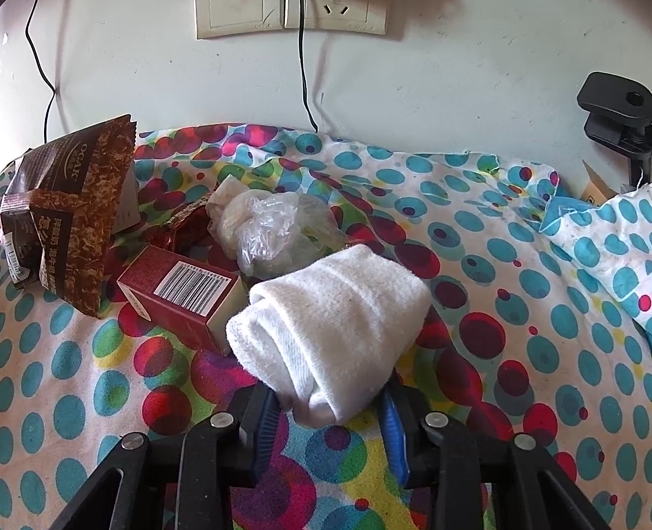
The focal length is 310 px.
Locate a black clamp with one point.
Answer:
[618,117]

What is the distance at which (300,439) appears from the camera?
107mm

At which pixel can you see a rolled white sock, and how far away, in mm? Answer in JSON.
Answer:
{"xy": [334, 330], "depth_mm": 89}

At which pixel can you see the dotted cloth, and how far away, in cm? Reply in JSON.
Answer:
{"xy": [501, 324], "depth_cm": 14.6}

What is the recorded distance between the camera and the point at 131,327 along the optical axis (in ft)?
0.452

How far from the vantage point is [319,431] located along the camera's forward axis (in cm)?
10.9

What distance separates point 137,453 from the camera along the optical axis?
0.055m

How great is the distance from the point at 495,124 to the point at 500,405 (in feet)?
0.833

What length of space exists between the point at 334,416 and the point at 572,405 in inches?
5.28

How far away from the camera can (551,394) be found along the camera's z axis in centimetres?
11.5

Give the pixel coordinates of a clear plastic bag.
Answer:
(264, 225)

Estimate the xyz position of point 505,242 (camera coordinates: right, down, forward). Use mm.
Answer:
(132, -19, 196)

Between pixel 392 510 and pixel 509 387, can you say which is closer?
pixel 392 510

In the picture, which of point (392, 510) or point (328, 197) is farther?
point (328, 197)

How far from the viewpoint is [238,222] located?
148 millimetres

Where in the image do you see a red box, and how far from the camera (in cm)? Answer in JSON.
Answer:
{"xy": [180, 295], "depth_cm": 11.9}

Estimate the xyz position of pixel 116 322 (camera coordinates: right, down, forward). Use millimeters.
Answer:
(-119, 31, 139)

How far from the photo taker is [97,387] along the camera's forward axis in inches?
4.36

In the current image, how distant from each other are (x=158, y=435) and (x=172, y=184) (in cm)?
20.1

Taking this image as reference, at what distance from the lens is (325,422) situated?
0.090 metres

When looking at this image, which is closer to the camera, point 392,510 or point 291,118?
point 392,510

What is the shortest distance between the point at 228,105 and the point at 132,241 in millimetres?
167
